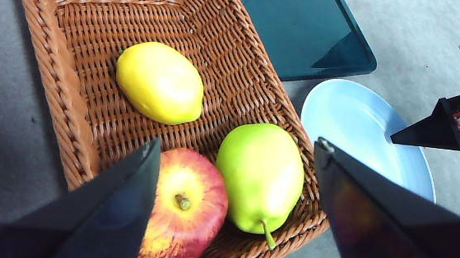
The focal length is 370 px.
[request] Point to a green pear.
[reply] (261, 174)
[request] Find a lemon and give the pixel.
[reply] (159, 82)
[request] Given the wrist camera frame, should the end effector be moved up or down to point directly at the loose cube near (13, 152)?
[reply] Not in view
